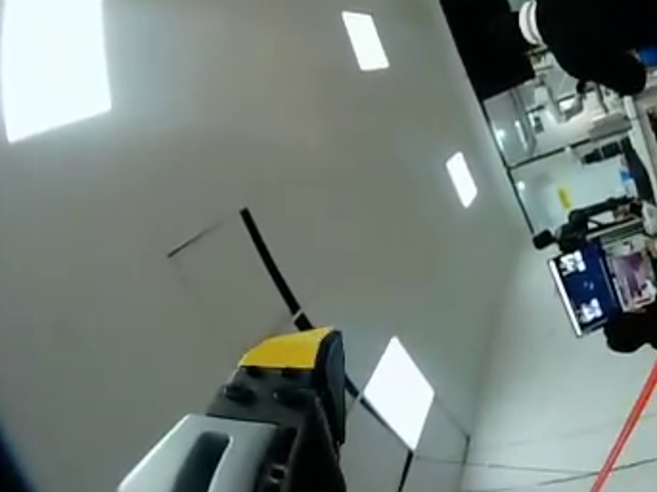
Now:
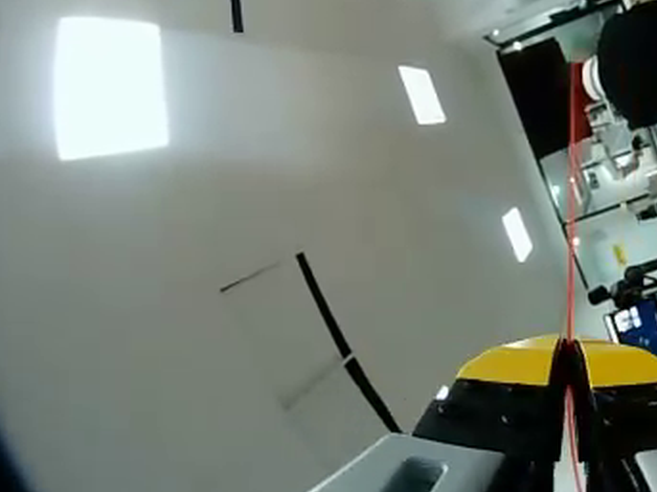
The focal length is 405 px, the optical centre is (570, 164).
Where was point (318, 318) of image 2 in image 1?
[266, 276]
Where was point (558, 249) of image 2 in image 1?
[503, 193]
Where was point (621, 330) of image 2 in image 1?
[565, 274]
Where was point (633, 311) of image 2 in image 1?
[577, 254]
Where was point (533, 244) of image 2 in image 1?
[478, 188]
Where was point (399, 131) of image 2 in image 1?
[341, 80]
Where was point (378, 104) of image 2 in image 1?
[320, 51]
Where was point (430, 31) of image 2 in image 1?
out of view
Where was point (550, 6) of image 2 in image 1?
out of view
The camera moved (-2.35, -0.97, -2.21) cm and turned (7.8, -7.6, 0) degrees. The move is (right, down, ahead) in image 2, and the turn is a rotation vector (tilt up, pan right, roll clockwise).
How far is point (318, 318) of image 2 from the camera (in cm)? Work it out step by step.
In image 1: (266, 276)
Lens distortion: too large to triangulate
Depth ≈ 163.2 cm
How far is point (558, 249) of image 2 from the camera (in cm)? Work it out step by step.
In image 1: (503, 193)
Lens distortion: small
With the camera's turn undone = (503, 193) rotated by (-7.8, 7.6, 0) degrees = (557, 249)
Disparity in x = 557 - 558 = -1 px, too small to triangulate
Depth ≈ 638.3 cm
